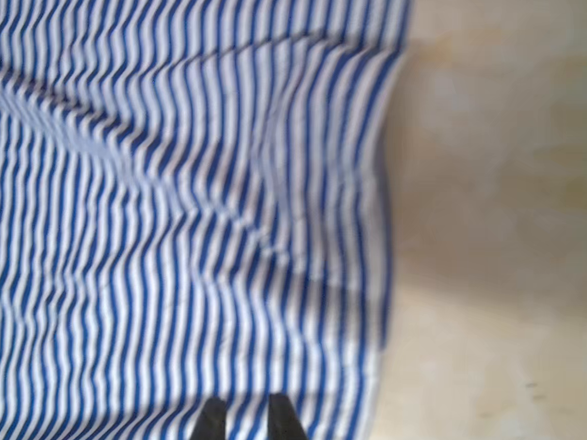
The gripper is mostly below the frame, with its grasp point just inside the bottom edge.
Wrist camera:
1. Is the gripper to the left of the striped cloth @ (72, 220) in the image? Write 1 for yes and 0 for no.
0
2. How far should I advance the hand so its fingertips are level with the striped cloth? Roughly is fine.
~0.13 m.
